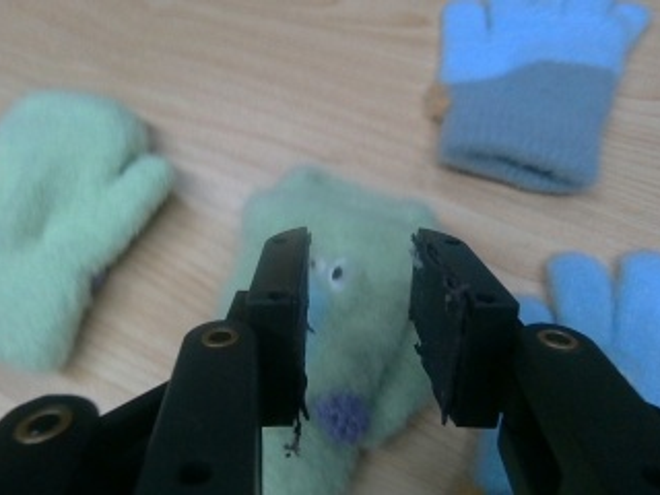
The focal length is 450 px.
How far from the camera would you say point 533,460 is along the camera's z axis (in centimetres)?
6.3

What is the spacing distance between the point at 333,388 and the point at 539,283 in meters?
0.088

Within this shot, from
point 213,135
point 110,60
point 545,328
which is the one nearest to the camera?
point 545,328

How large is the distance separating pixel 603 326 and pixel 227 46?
205mm

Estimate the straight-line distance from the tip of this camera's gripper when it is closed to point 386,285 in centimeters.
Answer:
2.8

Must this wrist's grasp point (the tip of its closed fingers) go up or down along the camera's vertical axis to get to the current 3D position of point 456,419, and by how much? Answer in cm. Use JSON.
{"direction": "down", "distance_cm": 2.4}

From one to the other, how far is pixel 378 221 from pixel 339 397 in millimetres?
66

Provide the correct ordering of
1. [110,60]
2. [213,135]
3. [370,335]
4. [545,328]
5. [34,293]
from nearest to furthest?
[545,328], [370,335], [34,293], [213,135], [110,60]

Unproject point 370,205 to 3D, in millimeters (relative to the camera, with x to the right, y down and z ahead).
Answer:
(15, -16, 174)

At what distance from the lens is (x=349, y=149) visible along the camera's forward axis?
193 millimetres

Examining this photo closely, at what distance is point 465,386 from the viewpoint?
7.7 centimetres

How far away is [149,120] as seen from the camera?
0.678 ft

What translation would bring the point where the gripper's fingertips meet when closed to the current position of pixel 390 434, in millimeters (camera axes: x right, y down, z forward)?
(13, 52, 27)

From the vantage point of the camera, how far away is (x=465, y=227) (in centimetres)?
17.3

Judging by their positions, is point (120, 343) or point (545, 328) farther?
point (120, 343)

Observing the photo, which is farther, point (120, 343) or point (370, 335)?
point (120, 343)

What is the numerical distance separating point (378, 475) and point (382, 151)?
0.123 m

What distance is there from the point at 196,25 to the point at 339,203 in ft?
0.457

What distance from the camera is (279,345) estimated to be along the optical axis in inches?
2.97

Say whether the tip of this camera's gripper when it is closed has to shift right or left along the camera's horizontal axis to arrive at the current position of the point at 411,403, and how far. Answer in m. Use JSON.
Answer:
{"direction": "right", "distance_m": 0.018}

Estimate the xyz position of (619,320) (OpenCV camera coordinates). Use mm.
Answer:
(94, 24, 147)

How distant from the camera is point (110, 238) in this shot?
0.160 metres

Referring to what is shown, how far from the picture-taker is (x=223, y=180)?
0.622ft

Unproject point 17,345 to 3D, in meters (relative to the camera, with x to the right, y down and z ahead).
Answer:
(-0.103, 0.032, 0.144)

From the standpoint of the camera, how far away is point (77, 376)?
0.514ft

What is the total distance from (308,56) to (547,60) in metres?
0.107

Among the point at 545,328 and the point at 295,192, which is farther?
the point at 295,192
